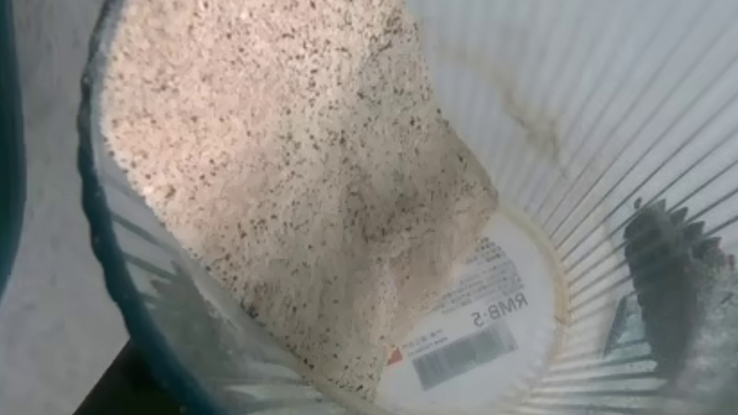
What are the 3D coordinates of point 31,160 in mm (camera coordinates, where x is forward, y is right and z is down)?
(287, -159, -22)

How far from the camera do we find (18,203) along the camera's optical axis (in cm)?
16.5

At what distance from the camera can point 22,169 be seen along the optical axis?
0.17 m

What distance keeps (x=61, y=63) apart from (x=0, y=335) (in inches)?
5.30

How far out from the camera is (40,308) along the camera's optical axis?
0.30 m

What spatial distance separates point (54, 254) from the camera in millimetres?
307

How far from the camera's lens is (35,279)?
0.967 feet

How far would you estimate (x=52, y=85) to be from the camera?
0.30 meters

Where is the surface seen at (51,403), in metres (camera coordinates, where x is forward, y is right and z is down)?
(0.311, -0.167, 0.104)

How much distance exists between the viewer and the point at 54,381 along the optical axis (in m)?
0.31

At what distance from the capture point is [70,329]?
12.75 inches

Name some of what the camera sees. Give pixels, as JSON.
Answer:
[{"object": "cup", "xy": [697, 184]}]
